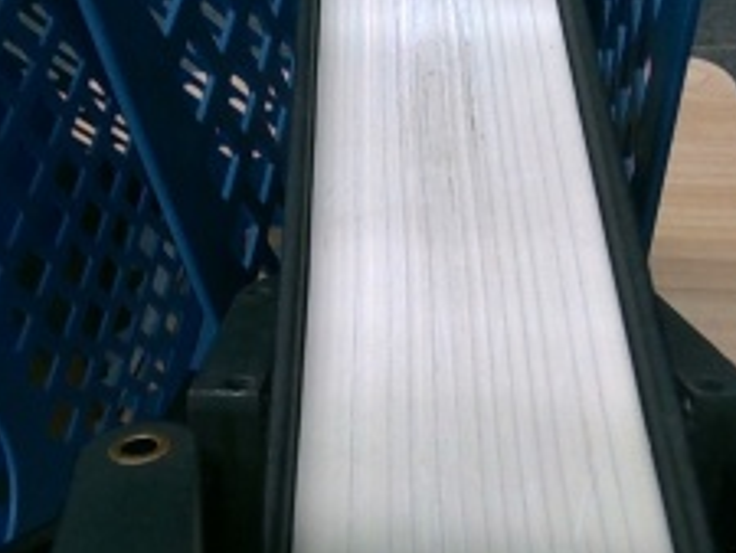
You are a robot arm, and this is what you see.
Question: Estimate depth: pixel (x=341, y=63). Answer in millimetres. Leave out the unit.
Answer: 94

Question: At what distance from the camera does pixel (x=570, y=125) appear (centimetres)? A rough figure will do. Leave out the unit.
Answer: 9

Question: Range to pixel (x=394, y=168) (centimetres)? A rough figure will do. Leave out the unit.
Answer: 9

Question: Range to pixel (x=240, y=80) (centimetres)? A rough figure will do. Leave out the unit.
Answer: 16

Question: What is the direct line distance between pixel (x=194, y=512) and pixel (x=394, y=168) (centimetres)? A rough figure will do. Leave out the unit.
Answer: 5

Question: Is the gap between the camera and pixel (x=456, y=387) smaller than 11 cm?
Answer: Yes.

